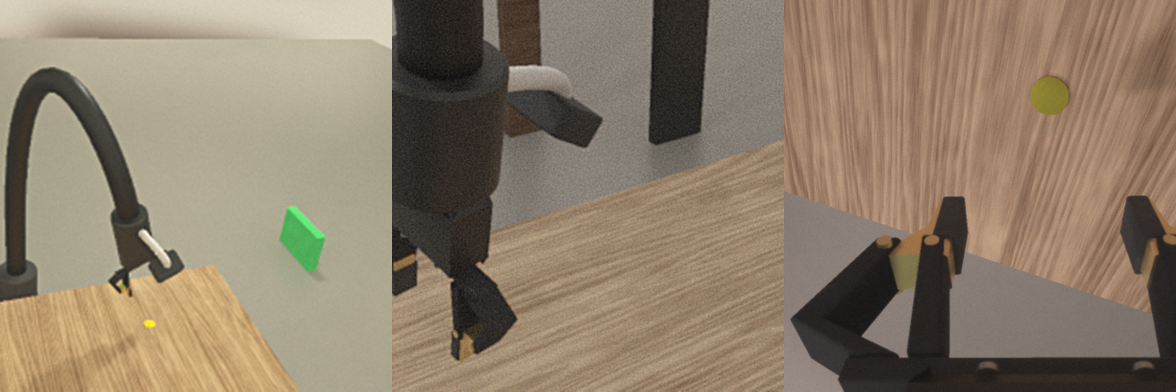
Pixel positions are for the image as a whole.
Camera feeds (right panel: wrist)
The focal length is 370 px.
is it lined up with the coin within 33 millimetres or not
A) Yes B) No
A
What forward distance along the gripper's axis separates the fingertips from the coin?
A) 104 millimetres B) 73 millimetres C) 147 millimetres
A
